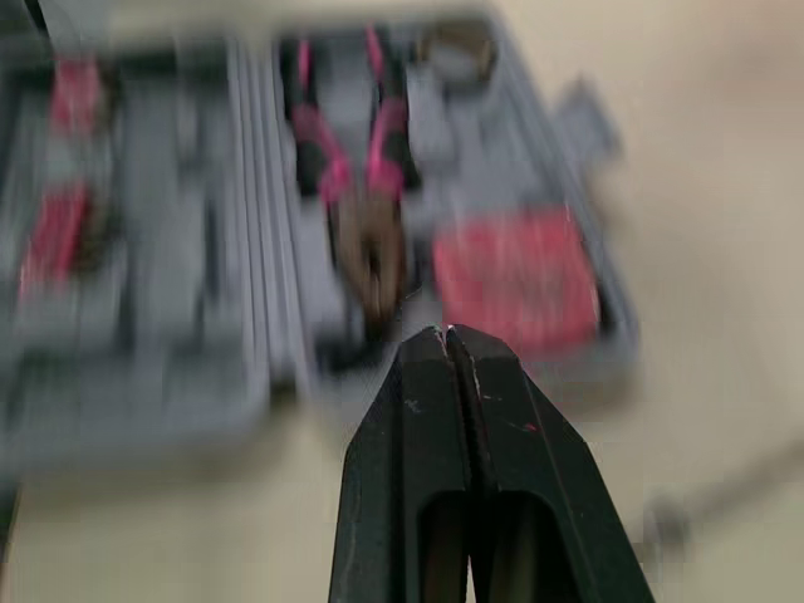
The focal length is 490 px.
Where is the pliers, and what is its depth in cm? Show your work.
Pixel: (364, 212)
Edge pixels: (300, 189), (418, 172)
Apparent size = sqrt((418 - 300)^2 + (189 - 172)^2) = 119 px
Real size: about 4.9 cm
Distance from the camera = focal length * real size / apparent size = 490 * 4.9 / 119 = 20.2 cm
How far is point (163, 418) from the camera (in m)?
0.15
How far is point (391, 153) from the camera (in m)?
0.20
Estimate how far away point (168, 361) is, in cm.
16.8
